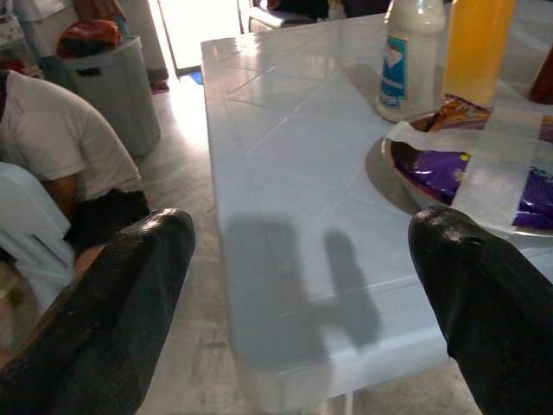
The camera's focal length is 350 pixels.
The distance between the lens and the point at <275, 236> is 24.4 centimeters.
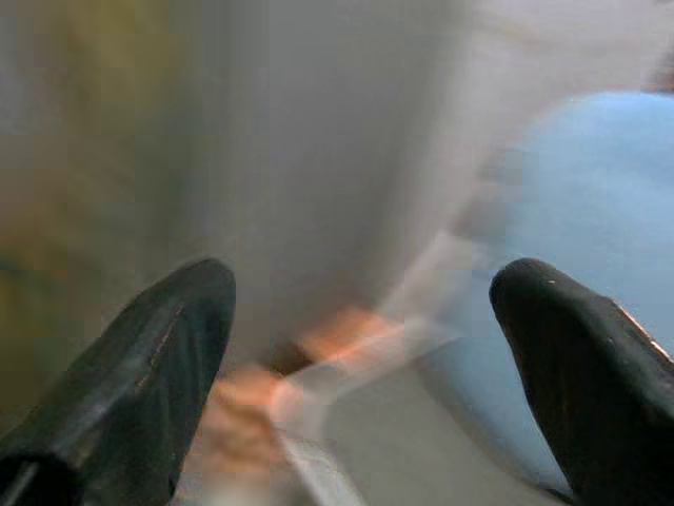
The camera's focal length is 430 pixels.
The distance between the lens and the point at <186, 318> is 7.4 centimeters.
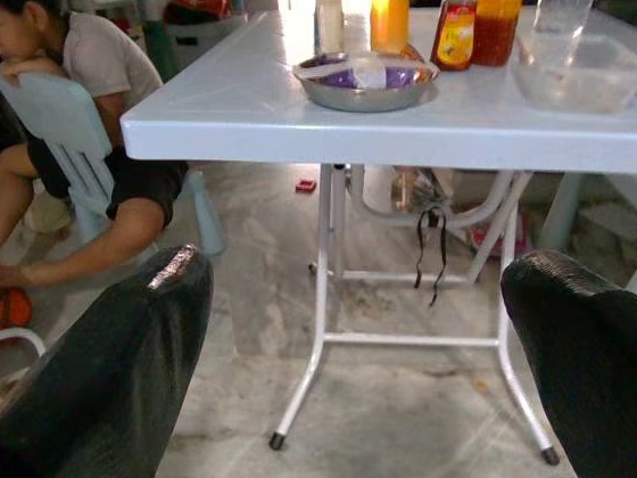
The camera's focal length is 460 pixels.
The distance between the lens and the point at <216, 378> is 107.8 centimeters.
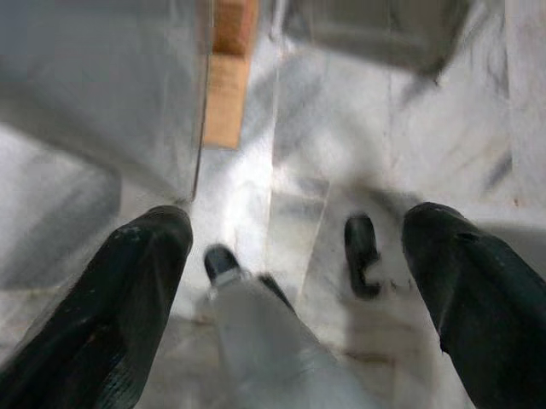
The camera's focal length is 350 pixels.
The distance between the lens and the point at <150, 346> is 7.5 centimeters.
